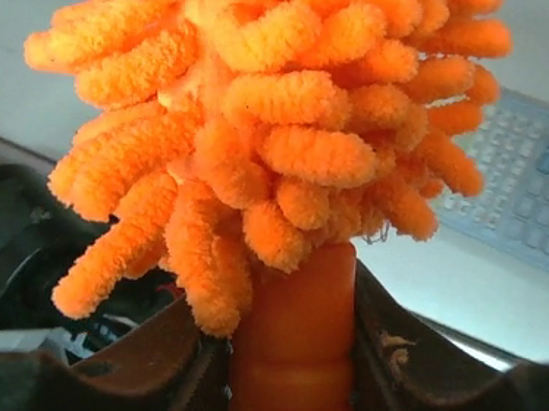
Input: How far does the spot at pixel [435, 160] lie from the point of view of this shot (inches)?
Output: around 4 inches
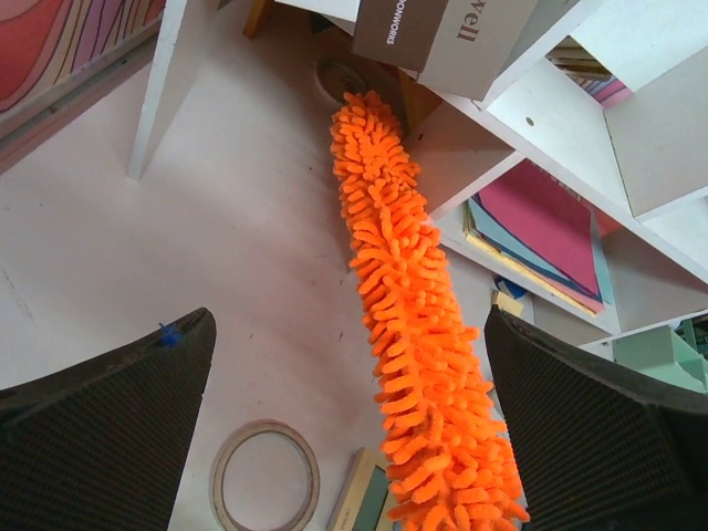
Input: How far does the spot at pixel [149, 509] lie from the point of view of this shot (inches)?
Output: around 4 inches
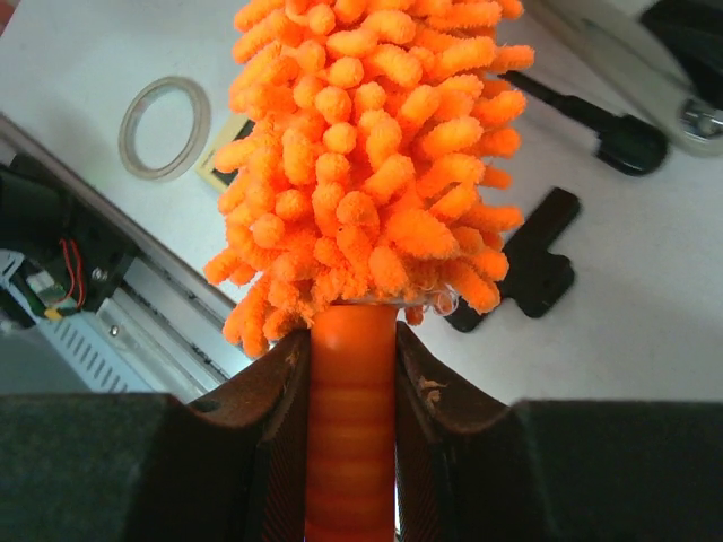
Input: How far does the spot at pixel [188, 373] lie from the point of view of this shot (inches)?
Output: around 13 inches
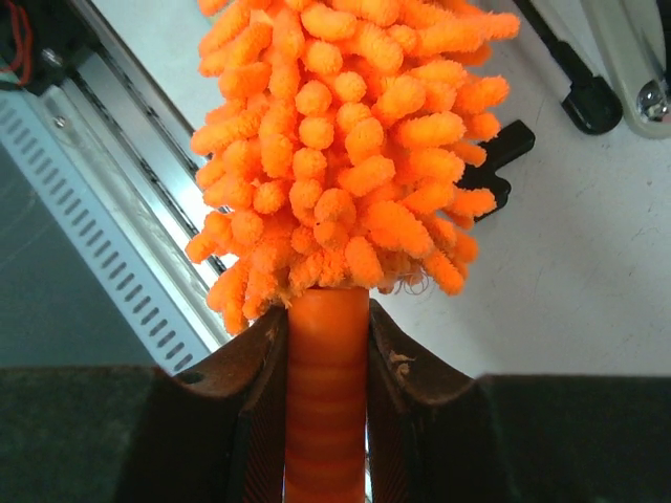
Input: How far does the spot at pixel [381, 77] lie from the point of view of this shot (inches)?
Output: around 4 inches
